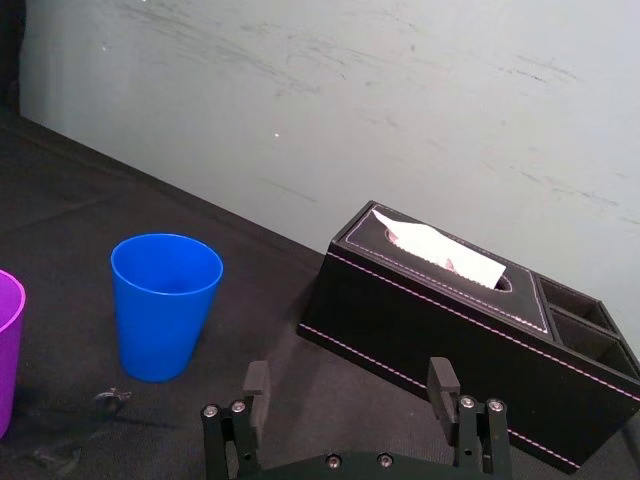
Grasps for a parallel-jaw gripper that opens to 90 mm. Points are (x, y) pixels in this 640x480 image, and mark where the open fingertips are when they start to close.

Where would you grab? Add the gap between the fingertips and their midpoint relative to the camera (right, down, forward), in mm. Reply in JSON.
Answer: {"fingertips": [[89, 291], [231, 304]], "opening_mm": 84, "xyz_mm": [-100, 33, 246]}

